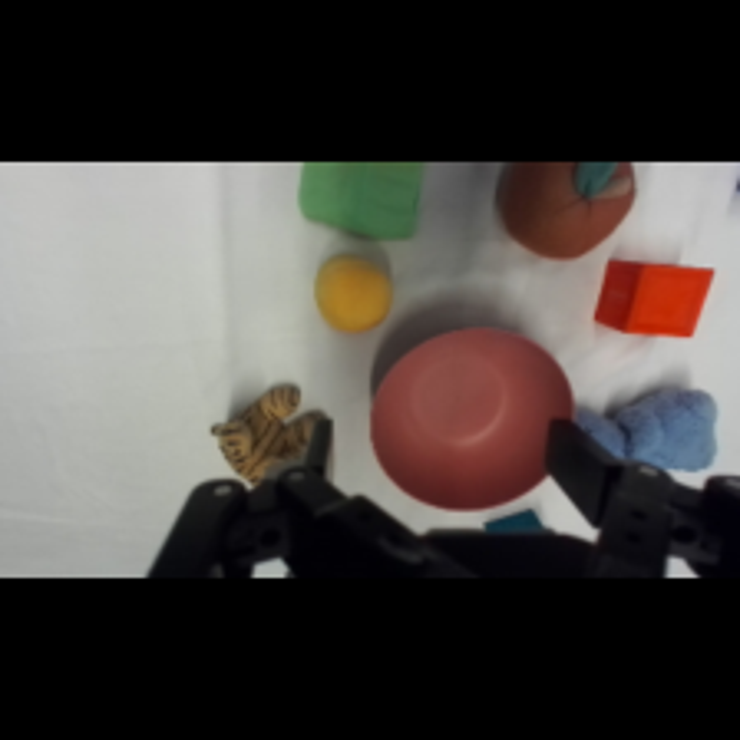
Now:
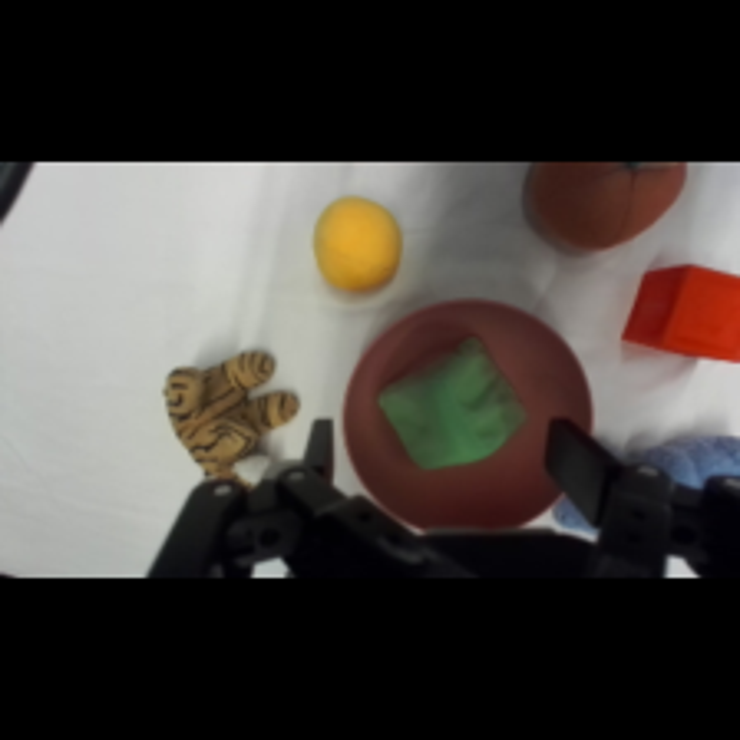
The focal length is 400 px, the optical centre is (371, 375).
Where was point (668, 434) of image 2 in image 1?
[640, 388]
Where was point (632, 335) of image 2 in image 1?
[602, 317]
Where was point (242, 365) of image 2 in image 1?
[274, 401]
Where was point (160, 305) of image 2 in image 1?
[189, 361]
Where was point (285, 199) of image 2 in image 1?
[279, 250]
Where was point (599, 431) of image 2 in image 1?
[580, 399]
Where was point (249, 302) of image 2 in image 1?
[266, 345]
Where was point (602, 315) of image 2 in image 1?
[575, 303]
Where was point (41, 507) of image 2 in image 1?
[130, 536]
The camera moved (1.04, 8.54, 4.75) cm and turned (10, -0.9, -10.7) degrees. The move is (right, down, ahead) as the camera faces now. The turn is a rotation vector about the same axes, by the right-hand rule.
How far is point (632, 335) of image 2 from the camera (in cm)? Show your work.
Match in image 1: (602, 317)
Lens distortion: small
Corrected for the turn = (602, 317) rotated by (-10, 0.9, 10.7) degrees = (611, 431)
Disparity in y = 431 - 335 = 96 px
Pixels from centre = 431 - 375 = 56 px
Depth = (focal length × move down - pixels from centre × move ahead) / disparity = (400 × 8.54 - 56 × 4.75) / 96 = (3416 - 266) / 96 = 3150 / 96 = 32.8 cm
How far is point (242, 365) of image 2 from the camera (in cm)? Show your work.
Match in image 1: (274, 401)
Lens distortion: small
Corrected for the turn = (274, 401) rotated by (-10, 0.9, 10.7) degrees = (269, 453)
Disparity in y = 453 - 365 = 88 px
Pixels from centre = 453 - 375 = 78 px
Depth = (focal length × move down - pixels from centre × move ahead) / disparity = (400 × 8.54 - 78 × 4.75) / 88 = (3416 - 370.5) / 88 = 3045.5 / 88 = 34.6 cm
